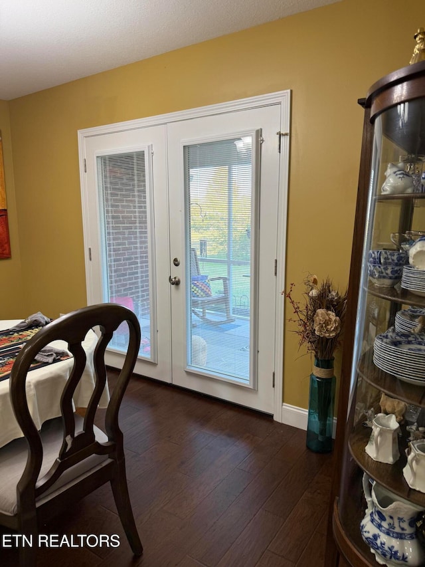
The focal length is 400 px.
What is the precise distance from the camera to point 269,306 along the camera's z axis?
8.52 feet

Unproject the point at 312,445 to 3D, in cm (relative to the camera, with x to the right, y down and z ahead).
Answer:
(58, 94, 230)

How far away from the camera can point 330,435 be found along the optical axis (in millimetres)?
2287

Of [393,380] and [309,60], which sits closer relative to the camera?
[393,380]

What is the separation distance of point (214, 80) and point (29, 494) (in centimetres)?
248

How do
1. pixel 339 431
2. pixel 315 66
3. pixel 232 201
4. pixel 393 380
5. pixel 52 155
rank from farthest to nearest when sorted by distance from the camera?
pixel 52 155 > pixel 232 201 > pixel 315 66 > pixel 339 431 > pixel 393 380

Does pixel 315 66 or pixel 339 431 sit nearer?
pixel 339 431

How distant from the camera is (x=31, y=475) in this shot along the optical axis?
123cm

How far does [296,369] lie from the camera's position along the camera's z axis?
8.35 ft

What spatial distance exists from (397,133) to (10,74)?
3237mm

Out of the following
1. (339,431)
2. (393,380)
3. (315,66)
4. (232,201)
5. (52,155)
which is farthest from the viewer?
(52,155)

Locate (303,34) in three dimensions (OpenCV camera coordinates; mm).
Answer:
(514, -1411, 2254)

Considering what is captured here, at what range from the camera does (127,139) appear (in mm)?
3105

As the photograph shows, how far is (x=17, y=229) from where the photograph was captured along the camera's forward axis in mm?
4145

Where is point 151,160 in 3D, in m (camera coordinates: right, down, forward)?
(-0.46, -0.92, 2.99)

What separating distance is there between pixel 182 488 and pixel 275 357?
0.99 metres

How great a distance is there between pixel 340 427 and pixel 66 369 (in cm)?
110

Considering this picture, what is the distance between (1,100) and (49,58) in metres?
1.34

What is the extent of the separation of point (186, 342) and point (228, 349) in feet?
1.17

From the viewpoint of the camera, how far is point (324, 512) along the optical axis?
72.2 inches

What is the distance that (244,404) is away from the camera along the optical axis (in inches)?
109

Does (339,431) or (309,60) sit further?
(309,60)

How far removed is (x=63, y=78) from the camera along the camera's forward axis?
3320 mm
